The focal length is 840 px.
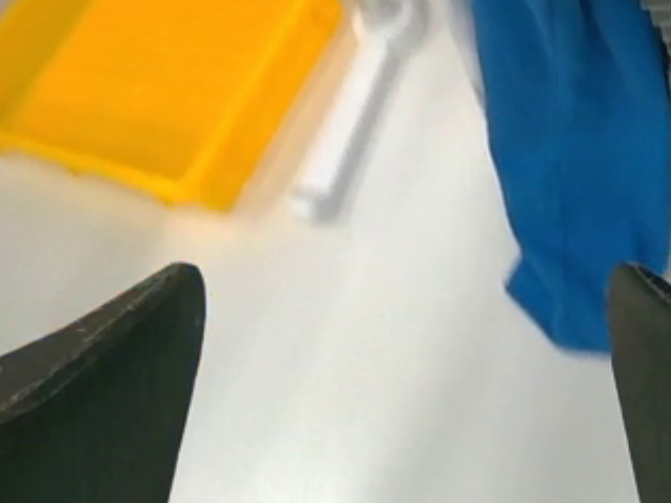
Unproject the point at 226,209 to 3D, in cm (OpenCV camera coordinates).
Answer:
(-8.6, -3.6, 68.5)

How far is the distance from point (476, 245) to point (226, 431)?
0.21m

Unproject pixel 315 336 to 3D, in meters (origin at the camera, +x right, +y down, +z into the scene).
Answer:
(-0.012, 0.058, 0.595)

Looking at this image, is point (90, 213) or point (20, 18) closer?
point (90, 213)

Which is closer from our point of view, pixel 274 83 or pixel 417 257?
pixel 417 257

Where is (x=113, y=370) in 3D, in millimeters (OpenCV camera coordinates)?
(-27, 14, 108)

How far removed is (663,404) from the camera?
0.12 meters

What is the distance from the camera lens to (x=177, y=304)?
0.14 m

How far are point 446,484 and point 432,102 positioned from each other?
289 mm

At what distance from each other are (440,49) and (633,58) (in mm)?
299

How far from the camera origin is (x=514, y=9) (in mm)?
368

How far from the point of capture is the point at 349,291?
59.9 centimetres

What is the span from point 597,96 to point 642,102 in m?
0.02

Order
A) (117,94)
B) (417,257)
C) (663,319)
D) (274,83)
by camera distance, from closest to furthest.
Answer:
(663,319)
(417,257)
(274,83)
(117,94)

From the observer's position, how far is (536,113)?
1.455 ft

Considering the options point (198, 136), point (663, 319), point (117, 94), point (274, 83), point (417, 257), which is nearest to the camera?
point (663, 319)

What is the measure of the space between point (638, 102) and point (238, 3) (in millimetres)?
501

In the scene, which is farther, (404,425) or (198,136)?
(198,136)

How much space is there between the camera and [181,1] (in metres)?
0.85

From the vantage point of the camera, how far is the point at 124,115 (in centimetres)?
80.1

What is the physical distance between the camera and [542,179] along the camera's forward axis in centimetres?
47.9

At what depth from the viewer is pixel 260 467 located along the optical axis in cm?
56.9

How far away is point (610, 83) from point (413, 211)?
0.23 metres
